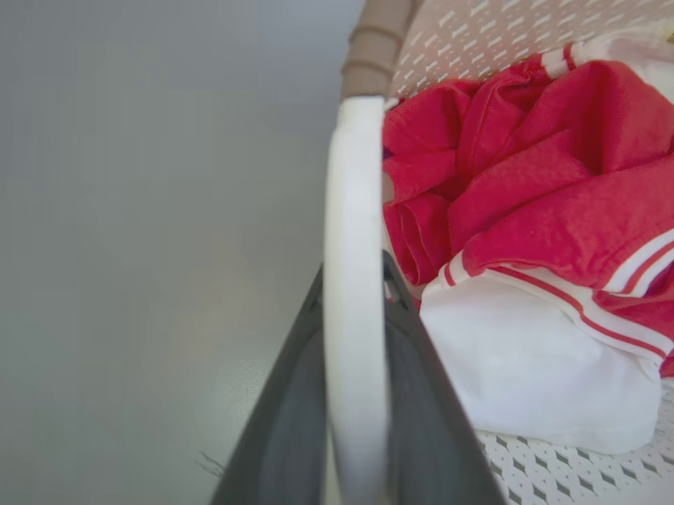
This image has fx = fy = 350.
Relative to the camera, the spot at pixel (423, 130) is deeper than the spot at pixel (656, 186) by 6 cm.
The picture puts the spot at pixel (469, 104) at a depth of 18 cm.
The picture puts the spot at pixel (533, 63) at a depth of 17 cm.
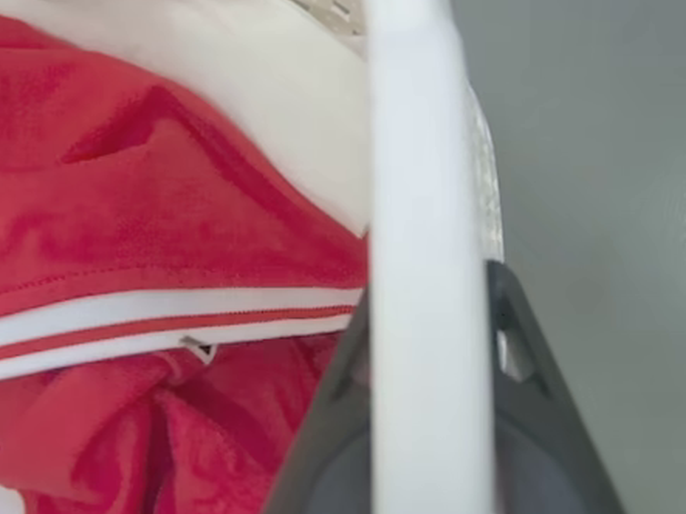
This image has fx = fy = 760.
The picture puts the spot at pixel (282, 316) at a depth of 18 cm.
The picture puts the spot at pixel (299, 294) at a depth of 18 cm.
